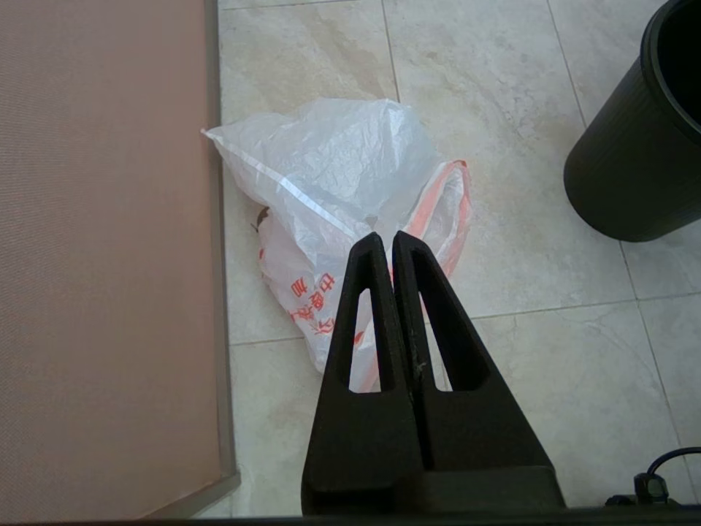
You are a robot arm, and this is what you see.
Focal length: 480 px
what depth is the surface at (x=116, y=39) at
46.1 centimeters.
Find the new bag. Give the pixel, then the depth in centimetres.
(x=334, y=168), 57.4 centimeters
